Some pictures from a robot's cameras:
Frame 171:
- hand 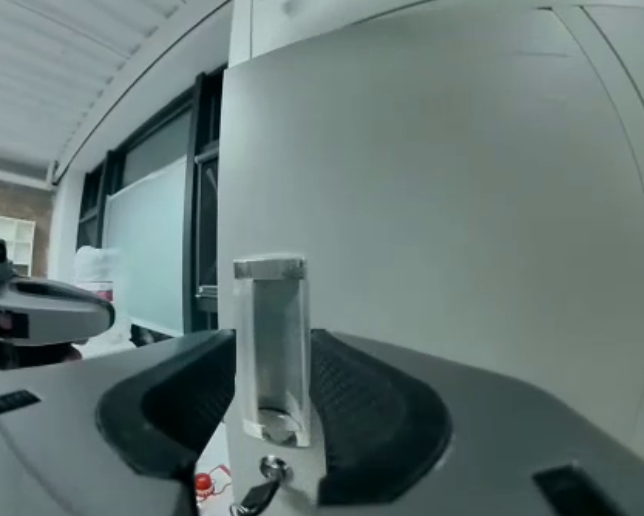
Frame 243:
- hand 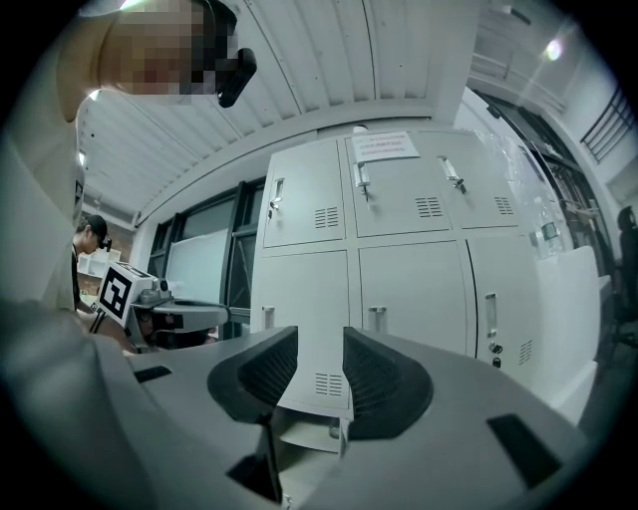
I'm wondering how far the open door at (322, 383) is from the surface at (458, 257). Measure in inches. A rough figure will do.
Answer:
18in
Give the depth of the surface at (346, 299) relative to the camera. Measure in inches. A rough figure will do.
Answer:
14in
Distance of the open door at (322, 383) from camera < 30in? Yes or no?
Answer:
Yes
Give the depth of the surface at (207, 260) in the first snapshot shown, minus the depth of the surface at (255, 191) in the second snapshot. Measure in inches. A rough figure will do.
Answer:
-22in
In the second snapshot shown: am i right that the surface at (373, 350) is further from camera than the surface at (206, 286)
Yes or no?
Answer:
No
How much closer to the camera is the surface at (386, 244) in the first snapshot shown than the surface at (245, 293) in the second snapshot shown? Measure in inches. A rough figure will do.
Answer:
53in
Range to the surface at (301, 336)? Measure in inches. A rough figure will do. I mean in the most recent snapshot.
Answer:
14in
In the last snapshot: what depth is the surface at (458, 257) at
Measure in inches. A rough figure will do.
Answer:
12in
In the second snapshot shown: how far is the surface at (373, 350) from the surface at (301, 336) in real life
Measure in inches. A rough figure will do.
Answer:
13in
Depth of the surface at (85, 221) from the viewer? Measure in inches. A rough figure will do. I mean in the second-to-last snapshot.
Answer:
79in
